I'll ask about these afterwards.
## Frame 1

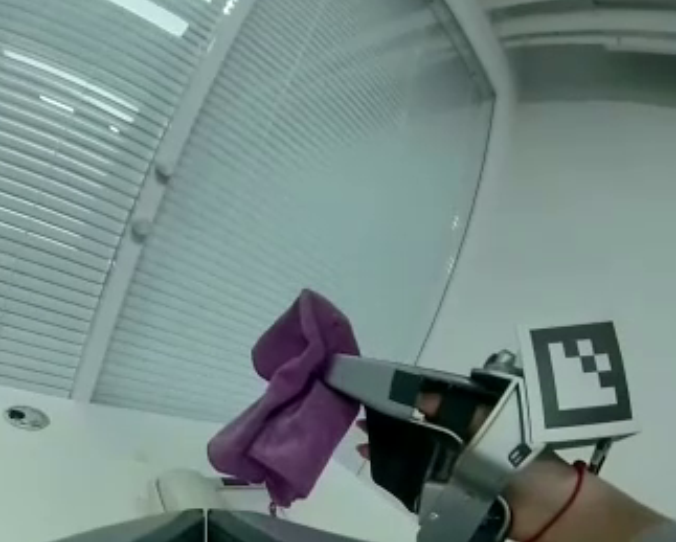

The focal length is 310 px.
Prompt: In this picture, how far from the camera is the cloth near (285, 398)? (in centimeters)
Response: It's roughly 20.7 cm from the lens.

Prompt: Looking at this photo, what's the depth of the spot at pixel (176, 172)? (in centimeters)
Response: Looks like 51.5 cm.

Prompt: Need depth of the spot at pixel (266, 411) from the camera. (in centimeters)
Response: 20.3 cm or so.

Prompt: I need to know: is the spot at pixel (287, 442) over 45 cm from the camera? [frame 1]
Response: no

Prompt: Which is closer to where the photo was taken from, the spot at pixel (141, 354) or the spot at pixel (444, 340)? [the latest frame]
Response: Should be the spot at pixel (141, 354).

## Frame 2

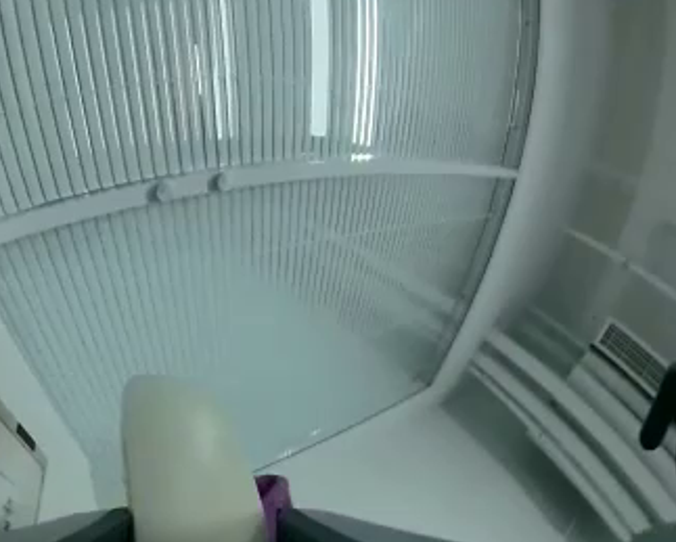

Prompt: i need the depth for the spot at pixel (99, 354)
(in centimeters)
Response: About 49.5 cm.

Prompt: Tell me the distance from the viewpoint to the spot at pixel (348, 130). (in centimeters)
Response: 69.9 cm from the camera.

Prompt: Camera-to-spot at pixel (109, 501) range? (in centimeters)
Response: It's about 63.7 cm away.

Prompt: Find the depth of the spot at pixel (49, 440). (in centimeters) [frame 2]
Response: Somewhere near 35.9 cm.

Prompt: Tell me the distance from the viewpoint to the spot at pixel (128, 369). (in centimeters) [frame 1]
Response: I'd estimate 46.9 cm.

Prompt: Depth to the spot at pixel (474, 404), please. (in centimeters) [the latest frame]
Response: Close to 195.6 cm.

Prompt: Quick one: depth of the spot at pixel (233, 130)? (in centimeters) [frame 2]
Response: It's about 53.6 cm away.

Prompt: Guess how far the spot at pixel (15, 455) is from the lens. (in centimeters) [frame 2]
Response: Around 14.5 cm.

